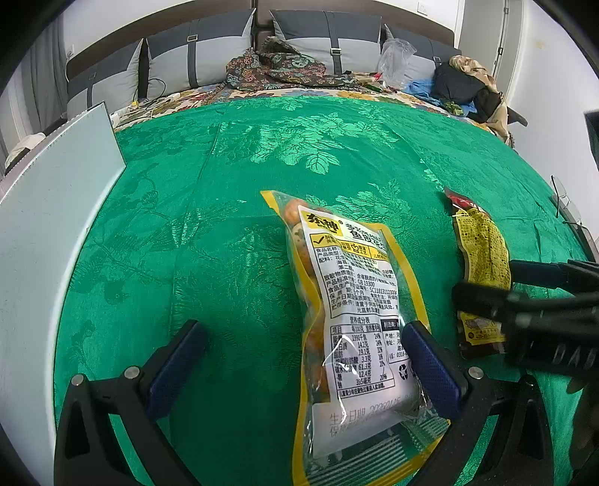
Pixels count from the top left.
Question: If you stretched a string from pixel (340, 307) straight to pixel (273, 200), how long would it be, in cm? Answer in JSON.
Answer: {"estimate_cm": 6.3}

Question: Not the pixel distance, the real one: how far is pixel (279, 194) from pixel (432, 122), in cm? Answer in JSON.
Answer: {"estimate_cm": 42.0}

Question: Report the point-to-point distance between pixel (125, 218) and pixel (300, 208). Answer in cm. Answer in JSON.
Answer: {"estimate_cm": 16.3}

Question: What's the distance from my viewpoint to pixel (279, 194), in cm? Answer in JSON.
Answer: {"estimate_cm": 11.7}

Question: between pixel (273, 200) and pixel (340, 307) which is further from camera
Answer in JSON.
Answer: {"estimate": "pixel (273, 200)"}

